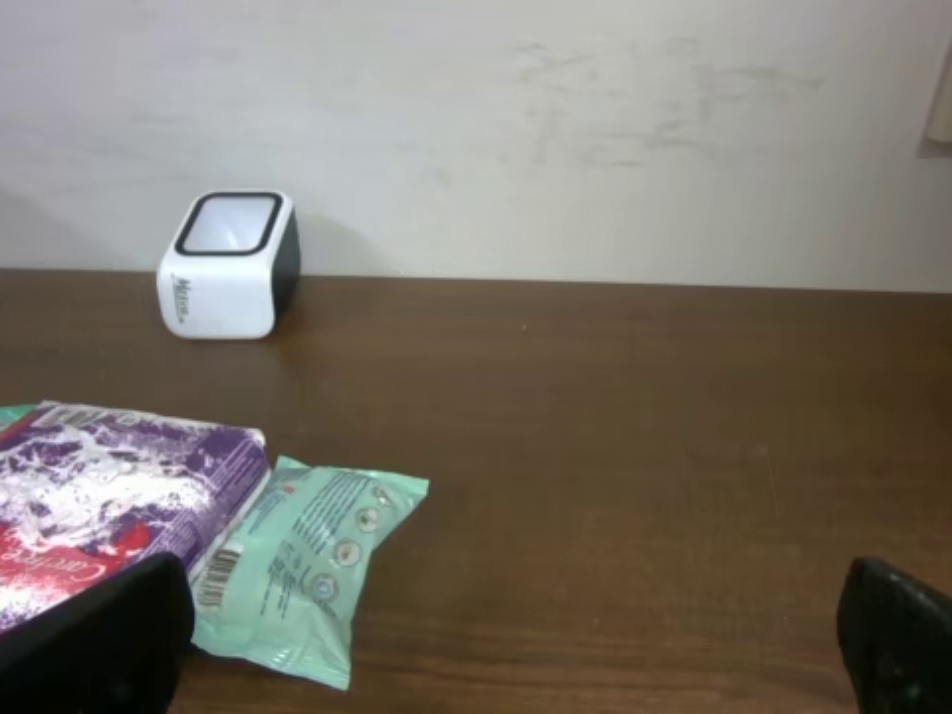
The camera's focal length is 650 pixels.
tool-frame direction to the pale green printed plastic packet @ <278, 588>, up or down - down
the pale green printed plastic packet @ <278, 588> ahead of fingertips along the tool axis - 4.8 in
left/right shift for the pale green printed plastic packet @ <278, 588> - 3.6 in left
